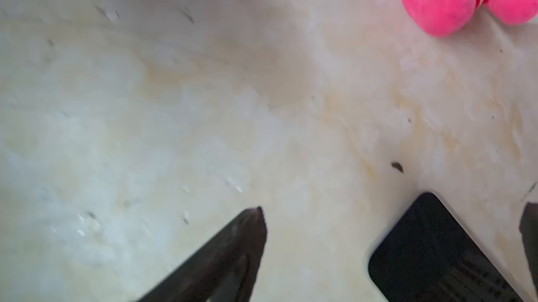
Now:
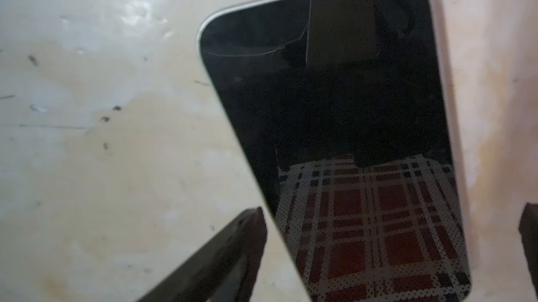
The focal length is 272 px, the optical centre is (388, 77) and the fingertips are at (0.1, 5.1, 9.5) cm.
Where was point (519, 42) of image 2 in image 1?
[475, 184]
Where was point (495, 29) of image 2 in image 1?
[463, 186]
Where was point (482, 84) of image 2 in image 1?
[474, 212]
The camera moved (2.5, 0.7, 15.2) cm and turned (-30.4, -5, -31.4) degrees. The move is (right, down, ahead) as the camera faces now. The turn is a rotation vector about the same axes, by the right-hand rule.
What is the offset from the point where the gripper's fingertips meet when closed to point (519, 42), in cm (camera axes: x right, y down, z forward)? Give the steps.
Match in image 1: (475, 184)
Lens distortion: small, but non-square pixels can throw off triangulation
Depth by eye ≈ 10.9 cm
Right of the camera = (x − centre x) × depth / focal length = (519 − 388) × 10.9 / 272 = 5.2 cm
Down from the camera = (y − centre y) × depth / focal length = (42 − 77) × 10.9 / 272 = -1.4 cm
Offset = (right, down, depth) − fingertips = (5.2, -1.4, 10.9) − (0.1, 5.1, 9.5) = (5.1, -6.5, 1.4) cm
If I closed now, would that point be between the fingertips? no
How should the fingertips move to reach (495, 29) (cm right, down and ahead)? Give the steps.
Match in image 1: (463, 186)
Lens distortion: small, but non-square pixels can throw off triangulation
Depth by eye ≈ 10.6 cm
Right of the camera ≈ 4.1 cm
Down from the camera ≈ -1.7 cm
Offset = (right, down, depth) − fingertips = (4.1, -1.7, 10.6) − (0.1, 5.1, 9.5) = (4.0, -6.8, 1.1) cm
If I closed now, would that point be between the fingertips? no
